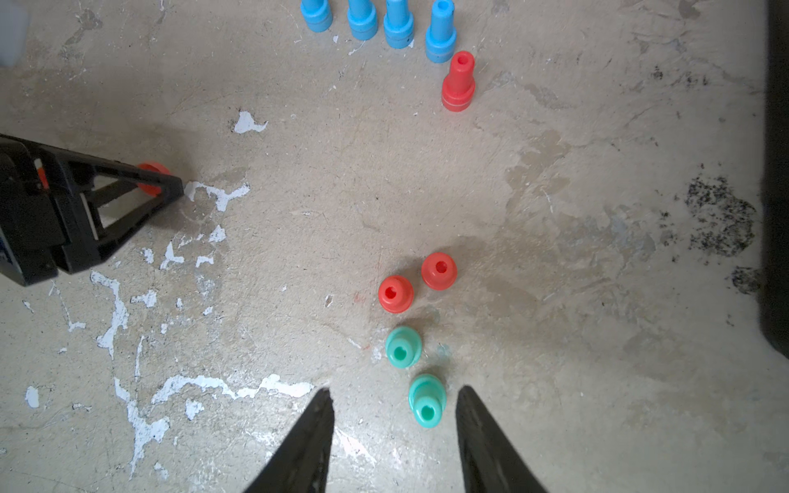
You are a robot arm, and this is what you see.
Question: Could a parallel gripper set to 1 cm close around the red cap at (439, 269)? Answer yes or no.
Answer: No

